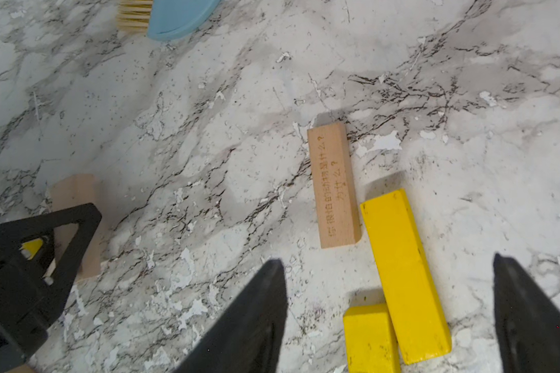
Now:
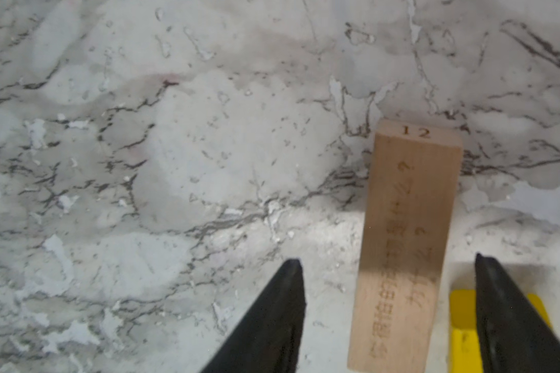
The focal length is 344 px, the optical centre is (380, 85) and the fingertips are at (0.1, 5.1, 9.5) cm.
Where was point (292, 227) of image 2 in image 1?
[290, 197]
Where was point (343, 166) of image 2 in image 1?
[305, 158]
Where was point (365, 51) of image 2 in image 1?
[303, 106]
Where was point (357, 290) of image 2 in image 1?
[315, 203]
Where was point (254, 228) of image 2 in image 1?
[274, 204]
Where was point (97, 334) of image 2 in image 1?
[206, 304]
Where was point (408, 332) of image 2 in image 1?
[342, 215]
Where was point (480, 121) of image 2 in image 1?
[353, 117]
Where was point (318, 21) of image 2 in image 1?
[283, 102]
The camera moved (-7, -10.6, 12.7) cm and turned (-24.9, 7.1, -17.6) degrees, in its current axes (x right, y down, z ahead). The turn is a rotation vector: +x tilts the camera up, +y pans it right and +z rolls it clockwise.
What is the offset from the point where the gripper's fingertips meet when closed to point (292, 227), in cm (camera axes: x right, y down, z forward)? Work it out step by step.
Match in image 1: (290, 197)
Lens distortion: small
With the camera's turn undone = (290, 197) rotated by (24.9, -7.1, 17.6) degrees = (238, 8)
Parallax in y = 8 − 227 = -219 px
Pixels from centre = 8 − 85 = -77 px
Depth = (focal length × move down − pixels from centre × move ahead) ÷ parallax = (344 × (-10.6) − (-77) × 12.7) ÷ (-219) = (-3646.4 − (-977.9)) ÷ (-219) = -2668.5 ÷ (-219) = 12.2 cm
Right of the camera ≈ -3.1 cm
Down from the camera ≈ 4.7 cm
Offset = (right, down, depth) − fingertips = (-3.1, 4.7, 12.2) − (0.1, 5.1, 9.5) = (-3.2, -0.4, 2.7) cm
Between the fingers? no
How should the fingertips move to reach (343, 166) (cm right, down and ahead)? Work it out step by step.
Match in image 1: (305, 158)
Lens distortion: small
With the camera's turn undone = (305, 158) rotated by (24.9, -7.1, 17.6) degrees = (261, -27)
Parallax in y = -27 − 166 = -193 px
Pixels from centre = -27 − 85 = -112 px
Depth = (focal length × move down − pixels from centre × move ahead) ÷ parallax = (344 × (-10.6) − (-112) × 12.7) ÷ (-193) = (-3646.4 − (-1422.4)) ÷ (-193) = -2224 ÷ (-193) = 11.5 cm
Right of the camera = (x − centre x) × depth ÷ focal length = (343 − 380) × 11.5 ÷ 344 = -1.2 cm
Down from the camera = (y − centre y) × depth ÷ focal length = (166 − 85) × 11.5 ÷ 344 = 2.7 cm
Offset = (right, down, depth) − fingertips = (-1.2, 2.7, 11.5) − (0.1, 5.1, 9.5) = (-1.3, -2.4, 2.0) cm
Between the fingers? no
